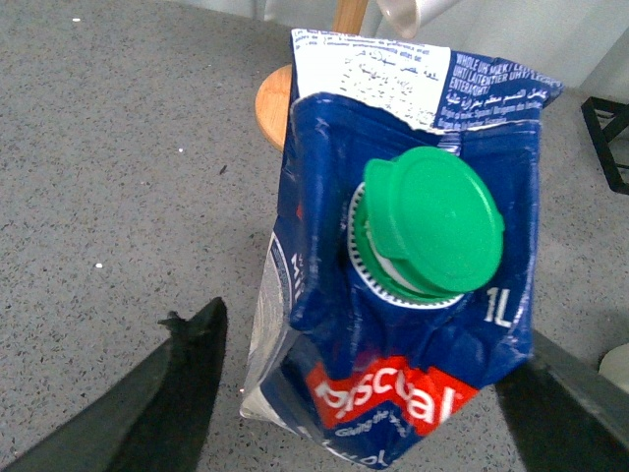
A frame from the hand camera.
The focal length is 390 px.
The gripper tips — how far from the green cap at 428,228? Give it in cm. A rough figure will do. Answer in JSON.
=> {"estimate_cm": 4}
